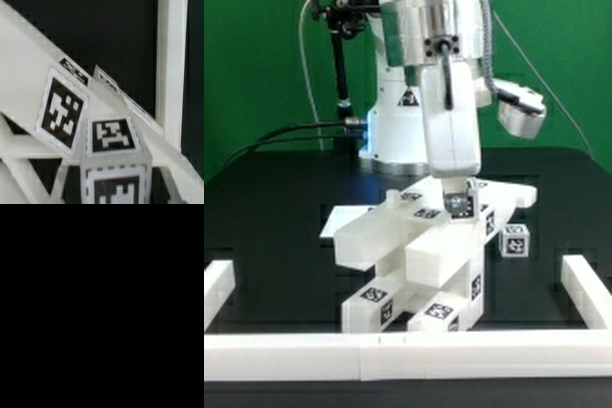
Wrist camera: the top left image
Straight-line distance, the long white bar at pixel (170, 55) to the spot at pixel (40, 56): 0.131 m.
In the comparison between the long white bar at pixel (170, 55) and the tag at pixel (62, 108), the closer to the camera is the tag.
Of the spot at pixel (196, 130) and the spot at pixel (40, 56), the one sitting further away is the spot at pixel (196, 130).
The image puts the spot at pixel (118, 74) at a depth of 0.190 m.
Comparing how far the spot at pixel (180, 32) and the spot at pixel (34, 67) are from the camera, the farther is the spot at pixel (180, 32).
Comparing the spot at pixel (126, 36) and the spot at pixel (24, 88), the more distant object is the spot at pixel (126, 36).
